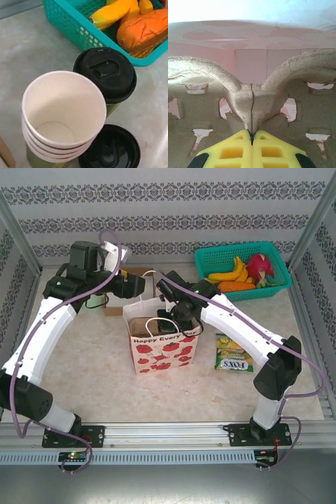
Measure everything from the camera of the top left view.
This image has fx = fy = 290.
**Now determine: point (58, 79) or the coffee cup at (105, 71), which is farther from the camera?**
coffee cup at (105, 71)

**distance from point (66, 82) to point (6, 37)? (in centimeters)**
24.7

**How far is point (68, 29) away from the coffee cup at (105, 71)? (in centimeters)**
16.9

**Is the gap between the camera and point (66, 82) smaller than 27 cm?**
No.

